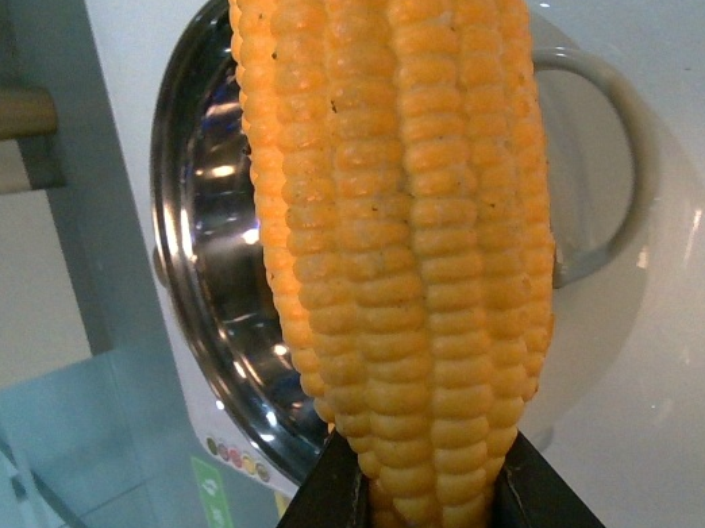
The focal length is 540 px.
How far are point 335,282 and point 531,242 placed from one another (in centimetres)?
2.7

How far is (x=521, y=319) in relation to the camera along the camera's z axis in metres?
0.07

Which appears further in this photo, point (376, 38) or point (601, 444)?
point (601, 444)

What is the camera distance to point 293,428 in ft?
0.97

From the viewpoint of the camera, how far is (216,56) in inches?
10.38

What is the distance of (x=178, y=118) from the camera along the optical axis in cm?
29.5

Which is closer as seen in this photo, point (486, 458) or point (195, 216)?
point (486, 458)

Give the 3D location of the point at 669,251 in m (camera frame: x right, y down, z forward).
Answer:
(0.152, -0.006, 0.251)

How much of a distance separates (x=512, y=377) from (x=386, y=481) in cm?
2.2

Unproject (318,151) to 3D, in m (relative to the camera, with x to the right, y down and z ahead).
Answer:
(-0.004, -0.014, 0.071)

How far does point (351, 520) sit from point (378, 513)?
10 millimetres

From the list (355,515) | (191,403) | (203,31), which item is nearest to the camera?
(355,515)

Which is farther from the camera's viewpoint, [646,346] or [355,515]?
[646,346]

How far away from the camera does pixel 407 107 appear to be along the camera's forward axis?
0.07 meters

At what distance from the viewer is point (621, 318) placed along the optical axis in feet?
0.90

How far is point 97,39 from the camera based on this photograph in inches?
22.97

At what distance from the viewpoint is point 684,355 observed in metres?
0.26

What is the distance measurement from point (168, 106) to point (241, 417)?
0.18 m

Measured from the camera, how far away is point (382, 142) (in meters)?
0.07

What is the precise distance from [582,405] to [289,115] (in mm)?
292

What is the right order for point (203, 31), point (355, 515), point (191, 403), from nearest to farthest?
point (355, 515), point (203, 31), point (191, 403)

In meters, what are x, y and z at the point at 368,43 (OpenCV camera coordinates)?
(0.002, -0.027, 0.068)
